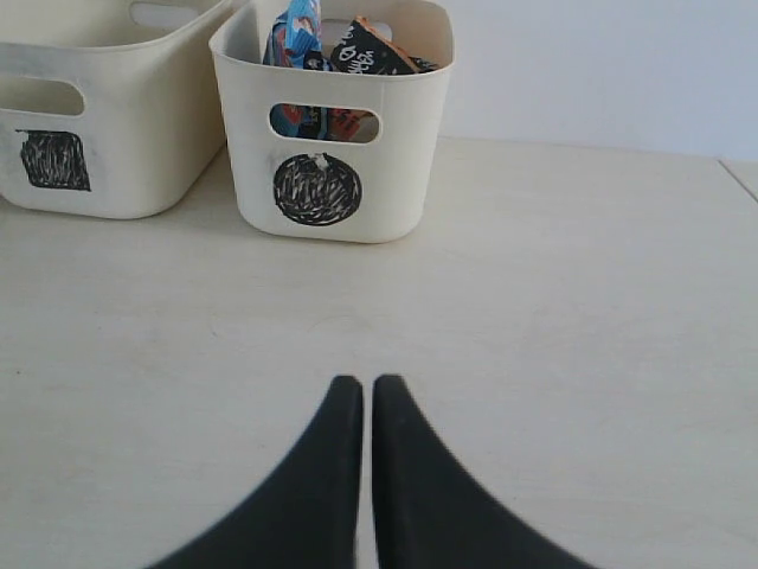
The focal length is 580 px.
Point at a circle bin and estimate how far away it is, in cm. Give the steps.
Location: (380, 174)
Edges: (225, 121), (439, 121)
Apparent span = 439 - 225 = 214 px
Real span ~ 15.6 cm
Depth = focal length * real span / apparent span = 580 * 15.6 / 214 = 42.3 cm
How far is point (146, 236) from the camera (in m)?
0.469
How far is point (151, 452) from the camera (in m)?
0.310
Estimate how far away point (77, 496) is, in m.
0.288
